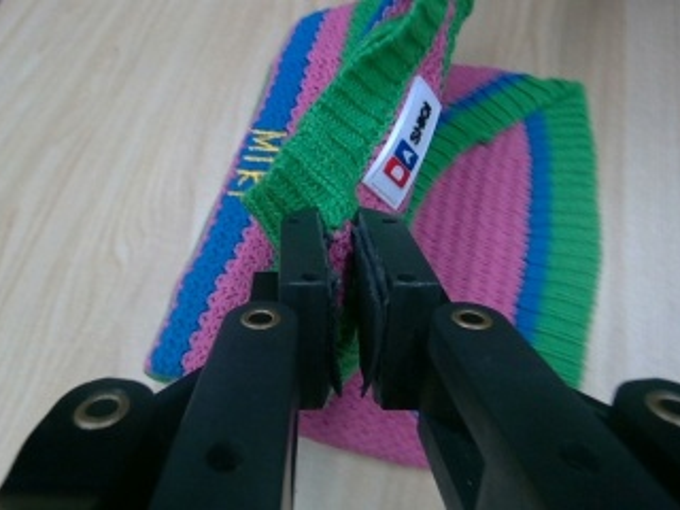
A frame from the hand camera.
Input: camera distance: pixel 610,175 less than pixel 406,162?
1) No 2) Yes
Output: 1
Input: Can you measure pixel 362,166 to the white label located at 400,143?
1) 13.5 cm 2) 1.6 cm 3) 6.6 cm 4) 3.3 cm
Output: 2
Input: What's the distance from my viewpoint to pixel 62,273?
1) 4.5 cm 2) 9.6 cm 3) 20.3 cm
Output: 3
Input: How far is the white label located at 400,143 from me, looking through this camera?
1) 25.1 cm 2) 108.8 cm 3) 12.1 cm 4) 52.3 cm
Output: 3
